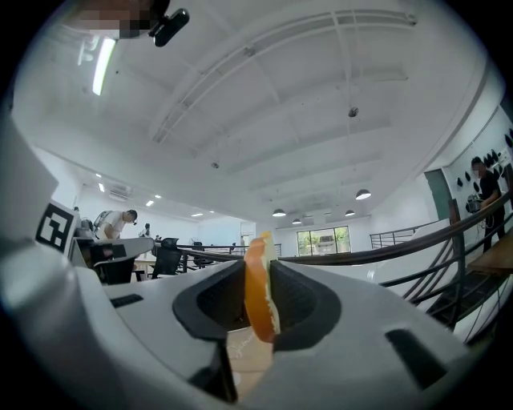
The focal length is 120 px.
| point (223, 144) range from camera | 3.25 m |
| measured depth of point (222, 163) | 4.12 m |
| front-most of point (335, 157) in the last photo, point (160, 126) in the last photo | point (160, 126) in the last photo |
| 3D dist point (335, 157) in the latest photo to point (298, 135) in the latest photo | 1.80 m |
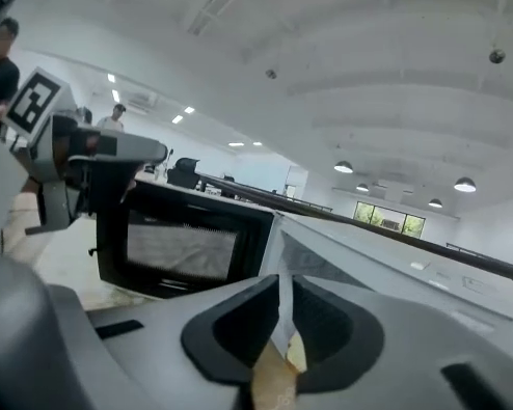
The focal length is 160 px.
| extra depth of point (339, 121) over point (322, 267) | 3.49 m |
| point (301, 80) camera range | 3.00 m |
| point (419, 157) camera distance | 3.21 m |
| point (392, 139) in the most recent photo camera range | 3.35 m |
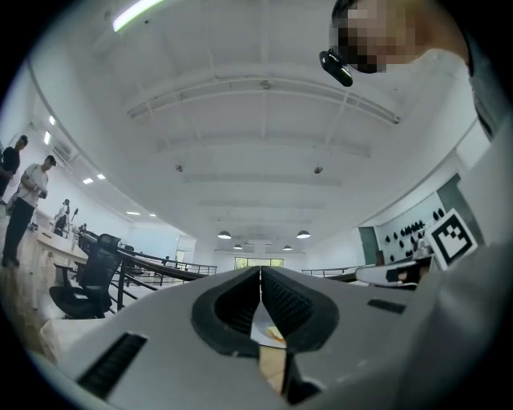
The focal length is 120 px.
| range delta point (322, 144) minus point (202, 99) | 0.79 m |
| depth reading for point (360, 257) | 3.37 m |
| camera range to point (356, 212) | 3.36 m |
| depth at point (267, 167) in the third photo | 3.51 m |
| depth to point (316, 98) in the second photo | 3.46 m |
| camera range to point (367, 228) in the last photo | 3.70 m |
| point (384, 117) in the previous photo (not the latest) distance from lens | 2.84 m |
